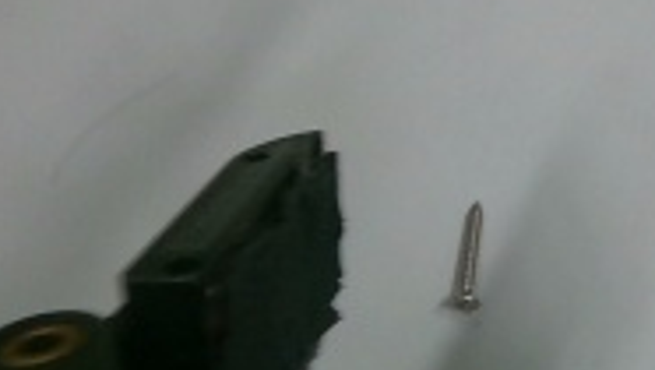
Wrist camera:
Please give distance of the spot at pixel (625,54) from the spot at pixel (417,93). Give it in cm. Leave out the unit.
5.5

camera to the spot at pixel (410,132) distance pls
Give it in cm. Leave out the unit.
17.7

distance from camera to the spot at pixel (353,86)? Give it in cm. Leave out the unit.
18.2

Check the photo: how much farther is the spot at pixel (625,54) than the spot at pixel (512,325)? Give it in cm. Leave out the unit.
2.5

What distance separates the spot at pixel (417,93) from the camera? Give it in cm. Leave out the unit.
18.1

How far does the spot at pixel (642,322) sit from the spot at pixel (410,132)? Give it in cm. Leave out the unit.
6.8

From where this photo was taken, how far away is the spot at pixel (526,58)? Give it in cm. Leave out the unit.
18.4

